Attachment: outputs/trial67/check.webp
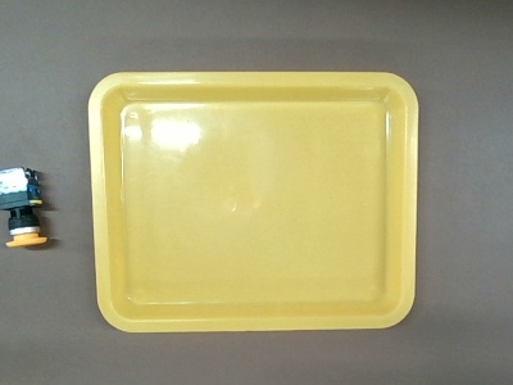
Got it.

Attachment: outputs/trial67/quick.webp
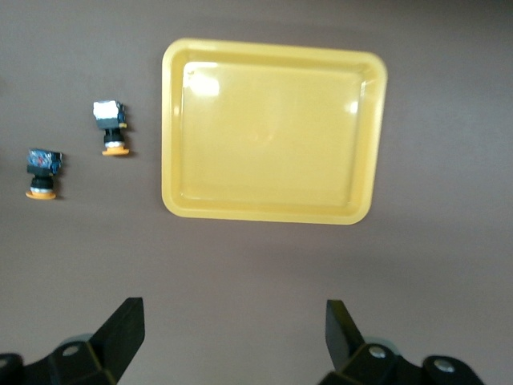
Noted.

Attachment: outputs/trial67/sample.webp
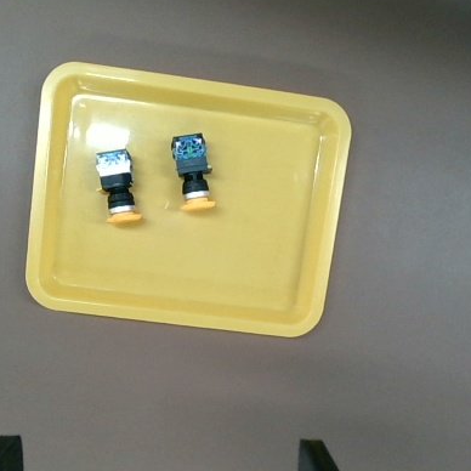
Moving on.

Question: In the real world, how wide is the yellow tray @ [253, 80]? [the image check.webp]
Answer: About 33.6 cm, judging by the image.

